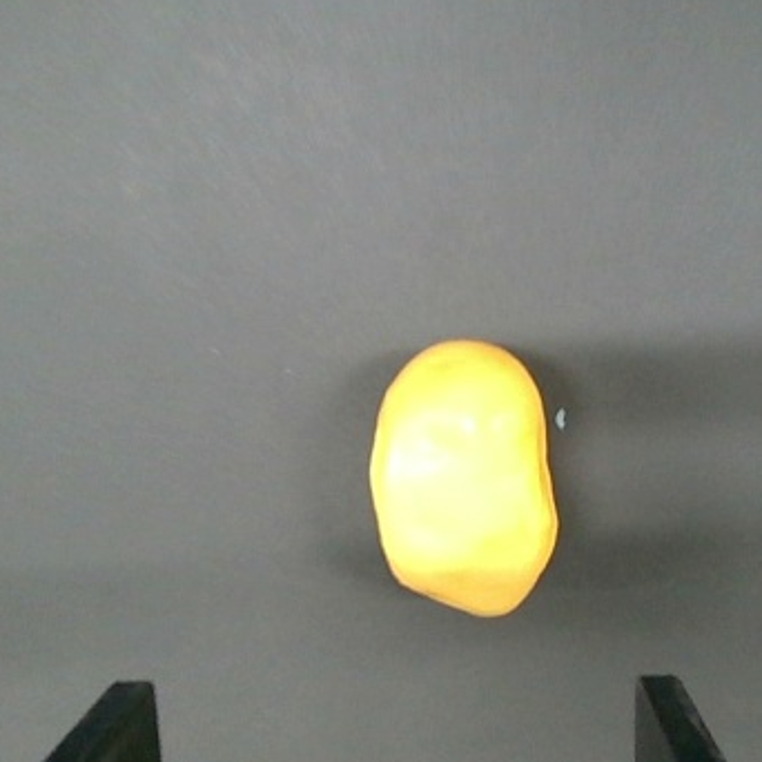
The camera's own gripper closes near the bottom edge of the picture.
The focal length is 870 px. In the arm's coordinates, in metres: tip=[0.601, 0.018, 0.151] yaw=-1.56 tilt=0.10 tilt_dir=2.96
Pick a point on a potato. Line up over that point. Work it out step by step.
Potato: pixel (464, 477)
Where the gripper would land: (428, 545)
Gap right in the image ≈ 0.012 m
Gap up in the image ≈ 0.022 m
Image right, in the arm's axes = (cos(yaw), sin(yaw)) = (cos(-1.56), sin(-1.56)) = (0.011, -1.000)
Image up, in the arm's axes = (-sin(yaw), cos(yaw)) = (1.000, 0.011)
Move = gap right × image right + gap up × image up = 0.012 × (0.011, -1.000) + 0.022 × (1.000, 0.011) = (0.022, -0.012) m
New position = tip + move = (0.601, 0.018) + (0.022, -0.012) = (0.623, 0.006) m
Distance to move = √(0.022² + (-0.012)²) = 0.025 m
Lined up before the move (within 0.02 m)? 0.025 ≥ 0.02, so no
